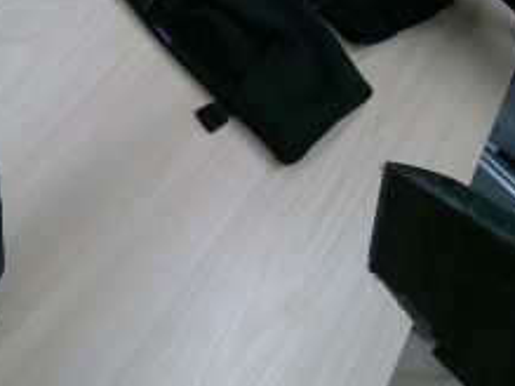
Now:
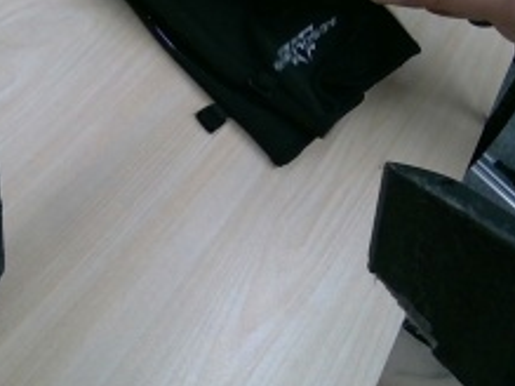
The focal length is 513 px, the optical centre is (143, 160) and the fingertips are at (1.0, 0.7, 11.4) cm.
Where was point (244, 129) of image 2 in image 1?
[247, 127]
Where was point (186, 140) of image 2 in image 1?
[185, 139]
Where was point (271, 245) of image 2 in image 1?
[274, 250]
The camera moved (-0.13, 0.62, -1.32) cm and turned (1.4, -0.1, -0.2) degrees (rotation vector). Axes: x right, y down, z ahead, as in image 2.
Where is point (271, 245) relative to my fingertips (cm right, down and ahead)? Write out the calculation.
Match in image 1: (274, 250)
Lens distortion: small
Without the rotation = (274, 250) rotated by (-1.4, 0.1, 0.2) degrees = (275, 263)
Parallax in y = 263 − 245 = 18 px
Pixels from centre = 263 − 160 = 103 px
Depth = (focal length × move down − pixels from centre × move ahead) ÷ parallax = (513 × 0.62 − 103 × (-1.32)) ÷ 18 = (318.06 − (-135.96)) ÷ 18 = 454.02 ÷ 18 = 25.2 cm
Right of the camera = (x − centre x) × depth ÷ focal length = (271 − 143) × 25.2 ÷ 513 = 6.3 cm
Down from the camera = (y − centre y) × depth ÷ focal length = (245 − 160) × 25.2 ÷ 513 = 4.2 cm
Offset = (right, down, depth) − fingertips = (6.3, 4.2, 25.2) − (1.0, 0.7, 11.4) = (5.3, 3.5, 13.8) cm
Between the fingers? no
